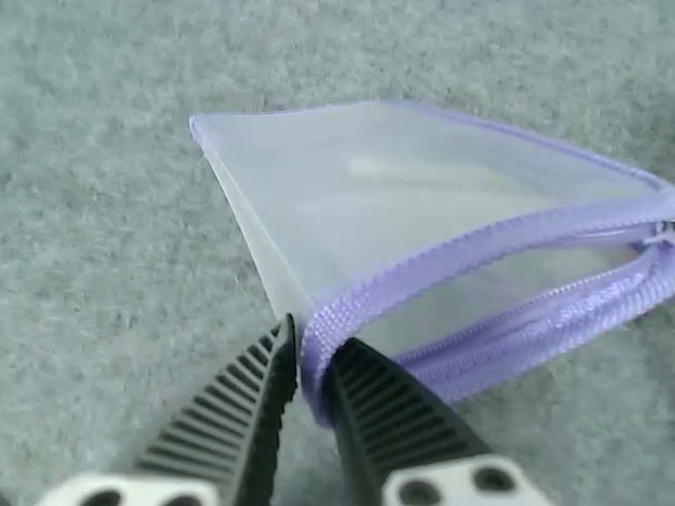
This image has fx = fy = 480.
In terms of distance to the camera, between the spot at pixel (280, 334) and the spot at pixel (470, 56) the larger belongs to the spot at pixel (470, 56).
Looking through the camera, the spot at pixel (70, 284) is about 26.1 centimetres away.
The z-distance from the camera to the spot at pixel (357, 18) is 32.0 centimetres.
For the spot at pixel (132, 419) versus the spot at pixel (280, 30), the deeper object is the spot at pixel (280, 30).
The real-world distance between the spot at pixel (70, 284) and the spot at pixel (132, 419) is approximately 8.1 centimetres.
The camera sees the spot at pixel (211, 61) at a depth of 30.1 centimetres.
